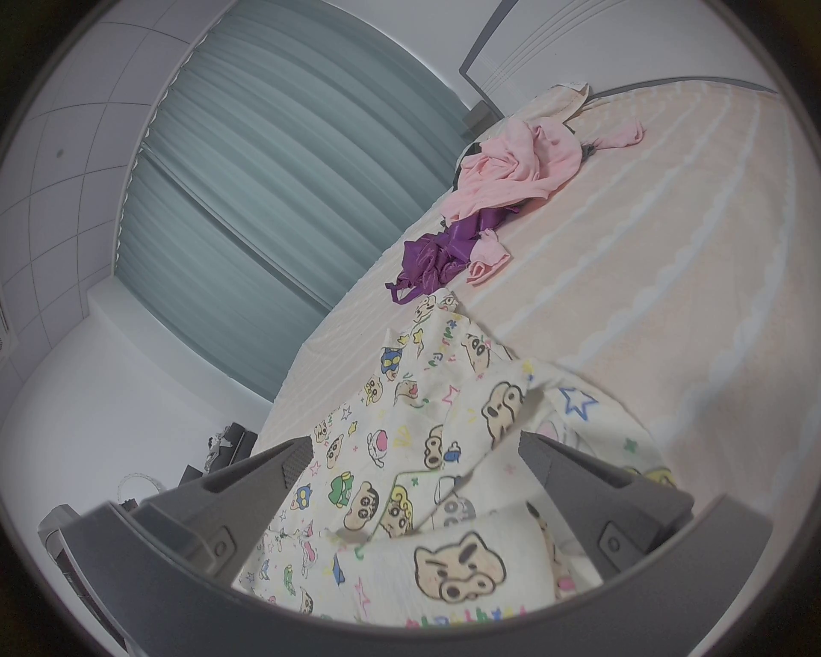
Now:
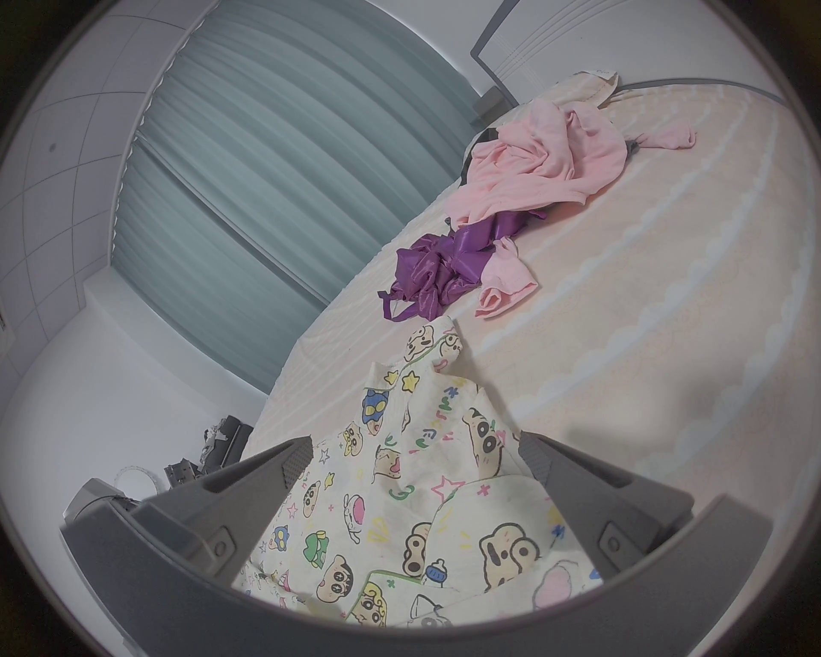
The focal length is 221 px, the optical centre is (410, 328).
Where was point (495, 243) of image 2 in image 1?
[480, 233]
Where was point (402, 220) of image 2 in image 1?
[399, 228]
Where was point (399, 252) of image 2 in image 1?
[406, 243]
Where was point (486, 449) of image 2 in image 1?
[479, 353]
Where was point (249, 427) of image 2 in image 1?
[253, 434]
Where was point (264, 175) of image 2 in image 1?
[268, 187]
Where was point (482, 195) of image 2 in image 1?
[469, 197]
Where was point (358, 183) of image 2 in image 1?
[358, 194]
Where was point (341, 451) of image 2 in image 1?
[363, 403]
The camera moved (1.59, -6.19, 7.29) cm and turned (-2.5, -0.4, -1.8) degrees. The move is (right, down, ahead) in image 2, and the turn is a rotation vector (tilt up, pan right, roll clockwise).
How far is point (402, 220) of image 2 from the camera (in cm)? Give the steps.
Match in image 1: (399, 228)
Lens distortion: small
Without the rotation = (399, 228) rotated by (2.5, 0.4, 1.8) degrees = (404, 216)
Shift in y = 216 − 220 = -4 px, too small to triangulate
Depth by eye ≈ 132.6 cm
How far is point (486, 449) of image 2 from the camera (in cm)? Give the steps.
Match in image 1: (479, 353)
Lens distortion: too large to triangulate
Depth by eye ≈ 13.1 cm
